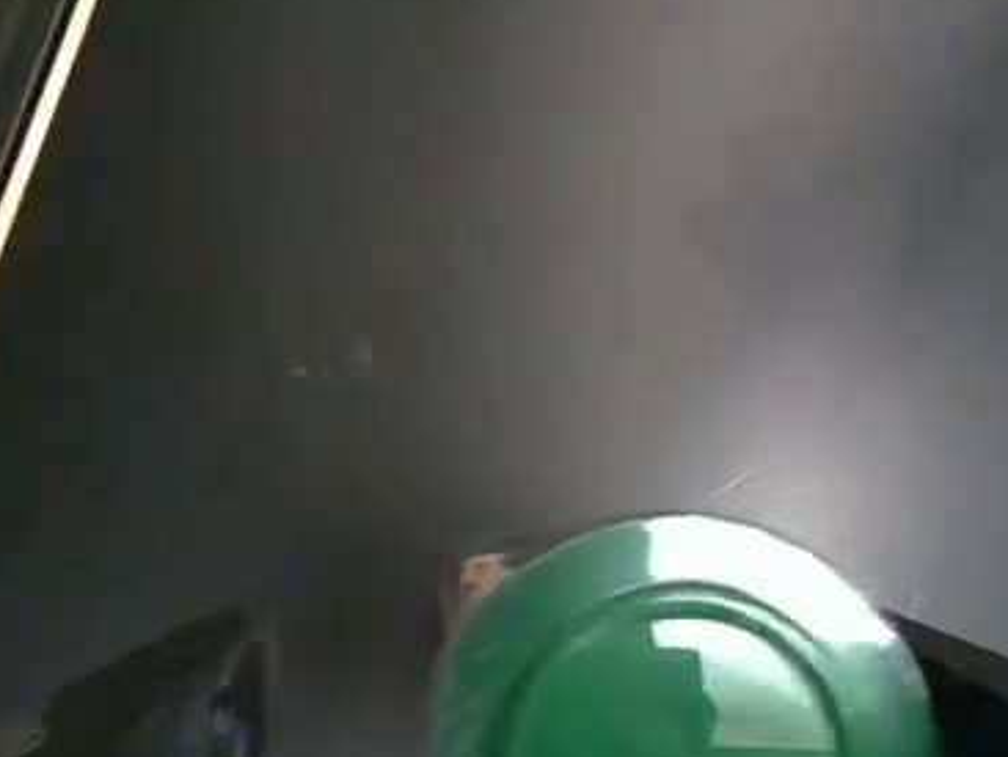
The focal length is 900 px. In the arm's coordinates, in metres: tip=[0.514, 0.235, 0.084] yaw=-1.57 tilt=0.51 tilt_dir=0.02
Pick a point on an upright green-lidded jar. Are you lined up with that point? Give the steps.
Upright green-lidded jar: pixel (684, 739)
Spot straight below the gripper: (554, 634)
Error right in the picture ≈ 0.006 m
Error up in the picture ≈ -0.008 m
Picture right, in the arm's axes = (cos(yaw), sin(yaw)) = (cos(-1.57), sin(-1.57)) = (0.001, -1.000)
Picture up, in the arm's axes = (-sin(yaw), cos(yaw)) = (1.000, 0.001)
Move = error right × picture right + error up × picture up = 0.006 × (0.001, -1.000) + (-0.008) × (1.000, 0.001) = (-0.008, -0.006) m
Goal = tip + move = (0.514, 0.235) + (-0.008, -0.006) = (0.506, 0.229) m
Length of the move = √((-0.008)² + (-0.006)²) = 0.010 m
Lined up (within 0.02 m)? 0.010 < 0.02, so yes
